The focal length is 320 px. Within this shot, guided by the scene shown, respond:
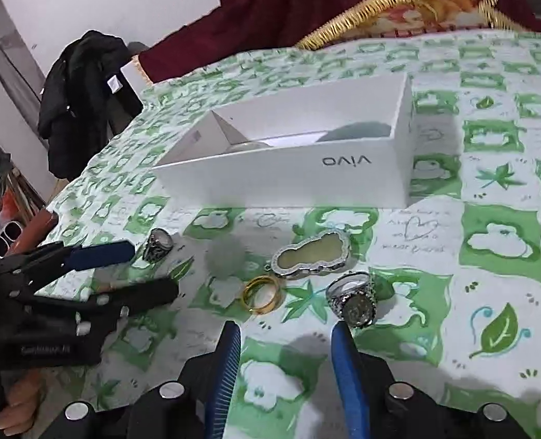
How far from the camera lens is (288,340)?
0.14 metres

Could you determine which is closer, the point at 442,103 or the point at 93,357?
the point at 93,357

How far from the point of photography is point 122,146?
20.95 inches

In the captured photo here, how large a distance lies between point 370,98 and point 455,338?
7.04 inches

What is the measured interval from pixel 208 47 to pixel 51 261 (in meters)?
0.49

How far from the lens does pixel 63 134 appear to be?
94.5 cm

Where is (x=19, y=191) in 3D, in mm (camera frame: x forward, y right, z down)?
(2070, -2121, -304)

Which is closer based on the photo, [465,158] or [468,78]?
[465,158]

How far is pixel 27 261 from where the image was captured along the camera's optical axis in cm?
17.9

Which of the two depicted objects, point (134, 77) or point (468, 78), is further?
point (134, 77)

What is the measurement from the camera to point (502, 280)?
11.0cm

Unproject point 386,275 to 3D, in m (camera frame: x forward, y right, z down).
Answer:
(0.141, 0.054, 0.025)

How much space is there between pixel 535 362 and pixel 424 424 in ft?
0.22

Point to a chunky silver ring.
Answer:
(353,300)

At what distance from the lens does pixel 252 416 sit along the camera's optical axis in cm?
11.4

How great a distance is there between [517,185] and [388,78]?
11.4 centimetres

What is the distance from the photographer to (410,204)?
6.53 inches

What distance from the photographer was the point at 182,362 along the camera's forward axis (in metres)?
0.15
